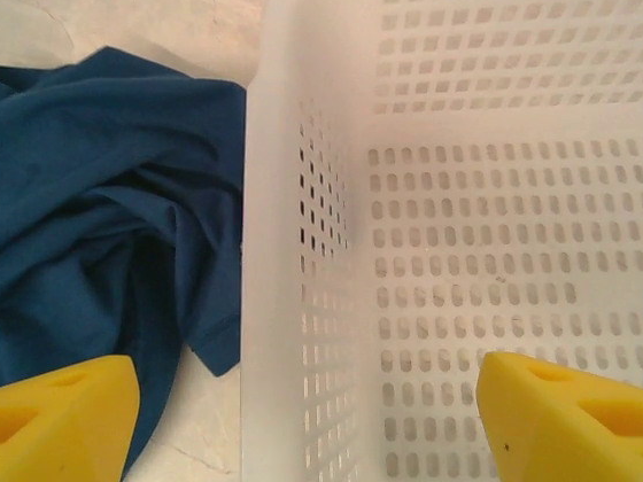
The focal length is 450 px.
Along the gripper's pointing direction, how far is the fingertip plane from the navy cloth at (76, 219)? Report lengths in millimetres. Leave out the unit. 119
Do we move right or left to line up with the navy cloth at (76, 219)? left
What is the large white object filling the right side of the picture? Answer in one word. Basket
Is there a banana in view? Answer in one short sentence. No, there is no banana in view.
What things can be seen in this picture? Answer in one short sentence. There is a white plastic basket with holes, a crumpled dark blue cloth, a pale surface and two yellow gripper fingers.
